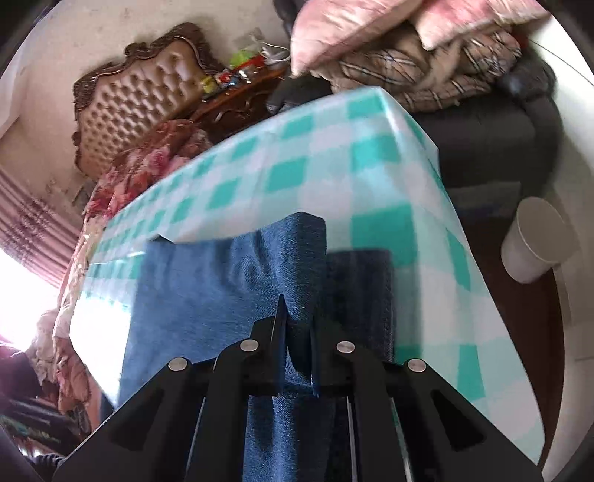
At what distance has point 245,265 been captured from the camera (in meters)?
0.168

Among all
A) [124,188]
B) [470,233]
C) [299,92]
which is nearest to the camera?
[299,92]

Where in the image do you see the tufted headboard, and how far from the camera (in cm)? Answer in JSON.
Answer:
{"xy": [137, 104], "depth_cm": 112.5}

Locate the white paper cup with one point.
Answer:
(535,241)

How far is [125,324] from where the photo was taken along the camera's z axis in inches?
12.31

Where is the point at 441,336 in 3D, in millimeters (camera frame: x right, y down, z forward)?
(94, 60, 121)

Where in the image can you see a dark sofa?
(493,144)

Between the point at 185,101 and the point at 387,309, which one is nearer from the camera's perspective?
the point at 387,309

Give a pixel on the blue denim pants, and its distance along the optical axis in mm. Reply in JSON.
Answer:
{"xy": [207, 281], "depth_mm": 187}

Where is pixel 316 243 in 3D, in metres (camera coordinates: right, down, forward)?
(0.010, -0.002, 0.131)

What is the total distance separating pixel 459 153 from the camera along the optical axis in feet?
1.367

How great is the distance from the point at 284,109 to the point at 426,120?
0.357 meters

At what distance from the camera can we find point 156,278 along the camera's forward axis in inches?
9.52

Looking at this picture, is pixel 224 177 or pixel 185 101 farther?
pixel 185 101

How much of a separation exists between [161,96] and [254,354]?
68.96 inches

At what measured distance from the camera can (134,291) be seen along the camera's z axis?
0.344 metres

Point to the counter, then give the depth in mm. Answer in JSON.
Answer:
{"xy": [333, 155], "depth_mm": 258}

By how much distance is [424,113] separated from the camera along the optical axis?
1.392ft

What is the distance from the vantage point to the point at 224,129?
3.346ft

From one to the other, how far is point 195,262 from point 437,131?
55.2 centimetres

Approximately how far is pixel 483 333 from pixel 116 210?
4.428ft

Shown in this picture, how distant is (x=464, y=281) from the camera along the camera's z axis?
0.170m
